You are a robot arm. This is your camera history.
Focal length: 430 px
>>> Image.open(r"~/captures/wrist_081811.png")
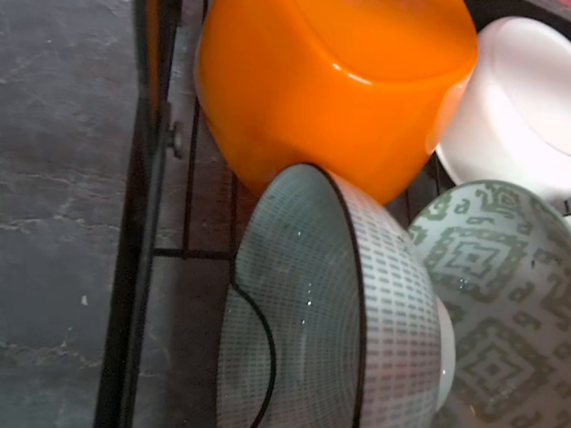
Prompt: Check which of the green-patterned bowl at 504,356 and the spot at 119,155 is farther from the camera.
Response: the spot at 119,155

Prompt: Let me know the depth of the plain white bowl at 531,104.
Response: 19.7 cm

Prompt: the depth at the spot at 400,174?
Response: 18.1 cm

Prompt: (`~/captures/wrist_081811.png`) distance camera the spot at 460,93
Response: 16.8 cm

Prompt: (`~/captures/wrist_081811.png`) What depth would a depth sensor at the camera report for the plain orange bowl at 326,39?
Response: 14.4 cm

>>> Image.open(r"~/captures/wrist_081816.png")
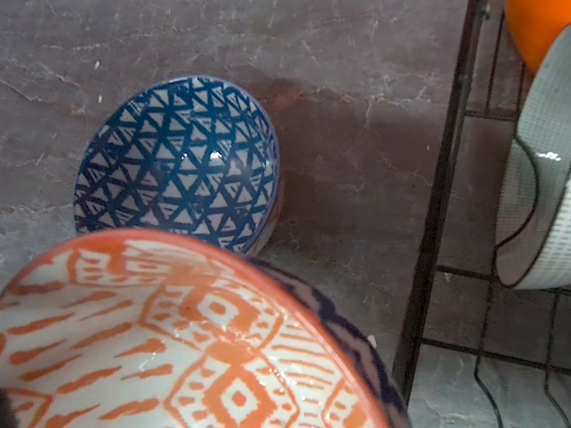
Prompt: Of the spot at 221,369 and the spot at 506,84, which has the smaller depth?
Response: the spot at 221,369

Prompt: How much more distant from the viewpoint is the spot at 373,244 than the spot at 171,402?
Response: 11.8 cm

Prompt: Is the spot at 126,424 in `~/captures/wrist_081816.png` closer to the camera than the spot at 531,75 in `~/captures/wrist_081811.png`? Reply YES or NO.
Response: YES

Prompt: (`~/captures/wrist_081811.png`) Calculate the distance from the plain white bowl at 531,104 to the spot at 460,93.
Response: 6.0 cm

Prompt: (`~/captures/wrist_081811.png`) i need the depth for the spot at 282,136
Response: 16.8 cm

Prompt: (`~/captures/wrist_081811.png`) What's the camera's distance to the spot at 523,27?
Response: 21.9 cm

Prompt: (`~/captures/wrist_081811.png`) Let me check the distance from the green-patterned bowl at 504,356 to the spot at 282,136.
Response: 13.5 cm

